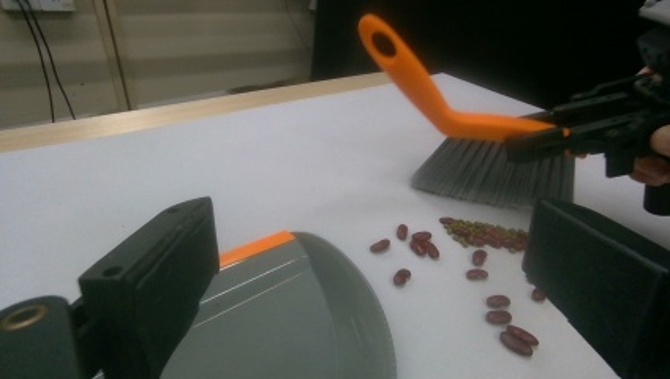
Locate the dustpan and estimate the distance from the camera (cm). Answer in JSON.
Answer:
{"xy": [293, 315], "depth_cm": 19.4}

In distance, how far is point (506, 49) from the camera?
2.977 feet

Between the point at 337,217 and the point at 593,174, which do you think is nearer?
the point at 337,217

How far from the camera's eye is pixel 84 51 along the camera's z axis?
1139mm

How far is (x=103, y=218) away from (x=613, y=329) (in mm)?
279

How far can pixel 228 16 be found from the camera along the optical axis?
141.1cm

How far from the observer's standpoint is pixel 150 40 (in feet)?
4.163

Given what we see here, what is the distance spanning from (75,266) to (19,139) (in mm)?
235

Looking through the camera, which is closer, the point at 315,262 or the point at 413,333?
the point at 413,333

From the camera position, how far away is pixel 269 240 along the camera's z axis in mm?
237

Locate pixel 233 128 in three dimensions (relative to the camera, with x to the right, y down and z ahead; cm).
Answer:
(-11.0, -6.6, 37.6)

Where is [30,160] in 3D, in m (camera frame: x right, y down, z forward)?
(-0.254, -0.024, 0.284)

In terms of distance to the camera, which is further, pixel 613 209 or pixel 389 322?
pixel 613 209

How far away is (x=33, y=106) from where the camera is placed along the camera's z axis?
1.099 m

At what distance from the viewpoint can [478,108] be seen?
21.21 inches

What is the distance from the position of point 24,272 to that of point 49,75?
1225 millimetres

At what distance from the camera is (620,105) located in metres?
0.257

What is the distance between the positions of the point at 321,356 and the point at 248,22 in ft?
5.157
